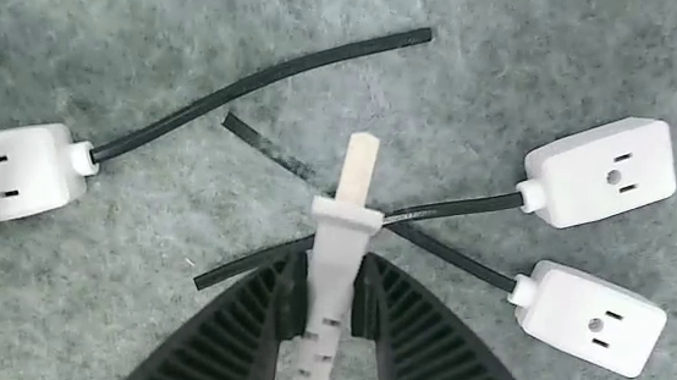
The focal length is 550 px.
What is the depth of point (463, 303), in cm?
22.8
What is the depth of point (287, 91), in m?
0.20
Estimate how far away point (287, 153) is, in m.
0.21
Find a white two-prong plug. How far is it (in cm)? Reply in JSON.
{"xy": [606, 170], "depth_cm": 20.2}
